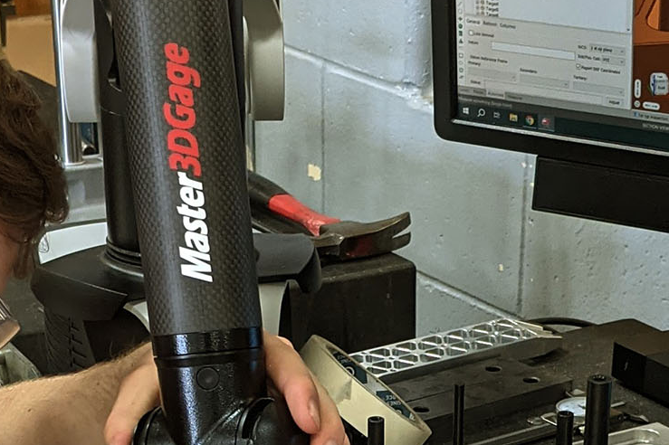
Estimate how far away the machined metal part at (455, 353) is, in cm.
138.0
